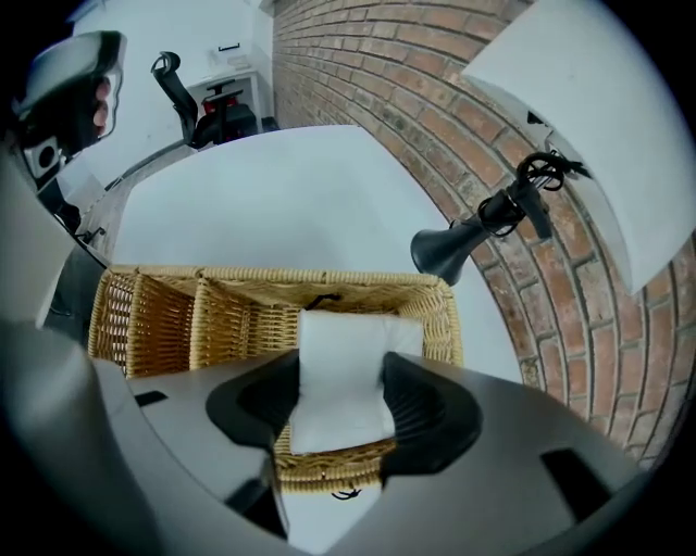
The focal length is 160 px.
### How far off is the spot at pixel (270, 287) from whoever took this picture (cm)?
About 11.1 centimeters

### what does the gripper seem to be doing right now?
placing or picking up a soft white item at a basket

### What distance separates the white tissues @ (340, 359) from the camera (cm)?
About 9.4 centimeters

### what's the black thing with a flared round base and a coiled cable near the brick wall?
looks like a lamp or stand

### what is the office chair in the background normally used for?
sitting at a desk

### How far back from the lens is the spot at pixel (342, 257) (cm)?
About 21.1 centimeters

